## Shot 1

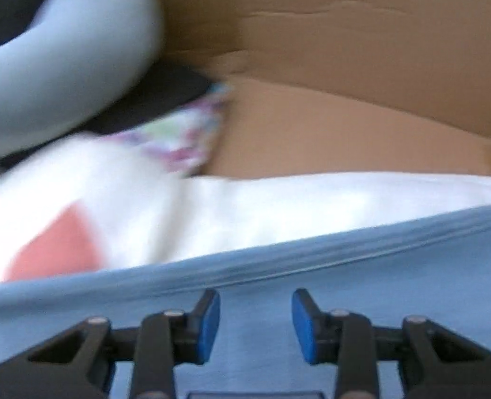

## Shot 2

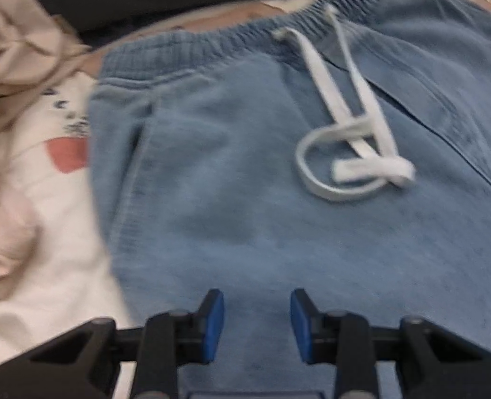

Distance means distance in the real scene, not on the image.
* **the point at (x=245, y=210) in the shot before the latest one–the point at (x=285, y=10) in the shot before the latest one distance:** 210 mm
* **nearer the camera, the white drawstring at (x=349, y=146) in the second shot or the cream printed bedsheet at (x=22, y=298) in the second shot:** The cream printed bedsheet
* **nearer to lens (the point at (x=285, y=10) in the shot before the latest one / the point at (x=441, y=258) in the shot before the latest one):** The point at (x=441, y=258) in the shot before the latest one
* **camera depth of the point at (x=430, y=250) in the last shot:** 192 mm
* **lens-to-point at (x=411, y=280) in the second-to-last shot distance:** 190 mm
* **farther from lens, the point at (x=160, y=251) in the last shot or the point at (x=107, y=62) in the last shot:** The point at (x=107, y=62) in the last shot
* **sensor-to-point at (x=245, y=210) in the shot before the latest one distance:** 230 mm
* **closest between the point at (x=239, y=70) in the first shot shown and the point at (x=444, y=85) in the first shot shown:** The point at (x=444, y=85) in the first shot shown
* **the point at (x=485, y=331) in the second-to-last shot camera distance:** 160 mm
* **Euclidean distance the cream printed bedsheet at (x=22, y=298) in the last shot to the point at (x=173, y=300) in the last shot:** 94 mm
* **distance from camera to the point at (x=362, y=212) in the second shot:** 198 mm
